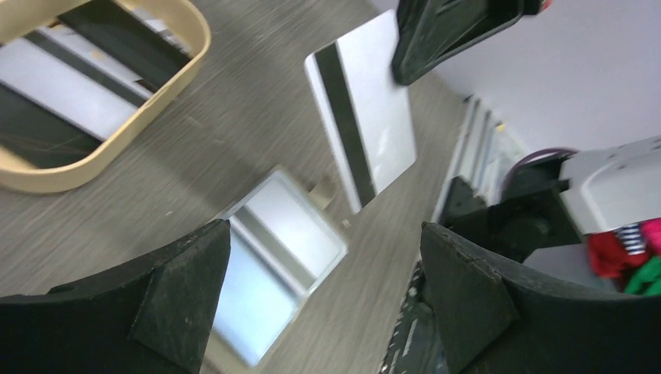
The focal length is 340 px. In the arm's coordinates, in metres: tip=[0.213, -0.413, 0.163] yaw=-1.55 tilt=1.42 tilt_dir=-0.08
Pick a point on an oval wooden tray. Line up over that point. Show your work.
Oval wooden tray: pixel (186, 47)
Where the gripper would land: (234, 286)
Offset right in the picture: about -0.076 m
Offset up in the picture: about 0.202 m
Picture right, in the arm's axes = (cos(yaw), sin(yaw)) = (cos(-1.55), sin(-1.55)) = (0.021, -1.000)
Picture up, in the arm's axes = (-sin(yaw), cos(yaw)) = (1.000, 0.021)
Move = offset right * picture right + offset up * picture up = -0.076 * (0.021, -1.000) + 0.202 * (1.000, 0.021) = (0.200, 0.080) m
Goal = tip + move = (0.213, -0.413) + (0.200, 0.080) = (0.413, -0.333) m
Distance to move = sqrt(0.200^2 + 0.080^2) = 0.215 m
Lined up before moving (within 0.02 m)? 0.215 >= 0.02, so no
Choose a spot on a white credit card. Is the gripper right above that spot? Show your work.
White credit card: pixel (362, 116)
Where the gripper would land: (234, 286)
Offset right in the picture: about 0.003 m
Offset up in the picture: about 0.048 m
Picture right, in the arm's axes = (cos(yaw), sin(yaw)) = (cos(-1.55), sin(-1.55)) = (0.021, -1.000)
Picture up, in the arm's axes = (-sin(yaw), cos(yaw)) = (1.000, 0.021)
Move = offset right * picture right + offset up * picture up = 0.003 * (0.021, -1.000) + 0.048 * (1.000, 0.021) = (0.048, -0.002) m
Goal = tip + move = (0.213, -0.413) + (0.048, -0.002) = (0.261, -0.415) m
Distance to move = sqrt(0.048^2 + (-0.002)^2) = 0.048 m
Lined up (within 0.02 m)? 0.048 >= 0.02, so no
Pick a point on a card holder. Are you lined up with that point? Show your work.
Card holder: pixel (273, 257)
Where the gripper would land: (234, 286)
Offset right in the picture: about 0.028 m
Offset up in the picture: about 0.027 m
Picture right, in the arm's axes = (cos(yaw), sin(yaw)) = (cos(-1.55), sin(-1.55)) = (0.021, -1.000)
Picture up, in the arm's axes = (-sin(yaw), cos(yaw)) = (1.000, 0.021)
Move = offset right * picture right + offset up * picture up = 0.028 * (0.021, -1.000) + 0.027 * (1.000, 0.021) = (0.028, -0.027) m
Goal = tip + move = (0.213, -0.413) + (0.028, -0.027) = (0.241, -0.440) m
Distance to move = sqrt(0.028^2 + (-0.027)^2) = 0.039 m
Lined up (within 0.02 m)? 0.039 >= 0.02, so no
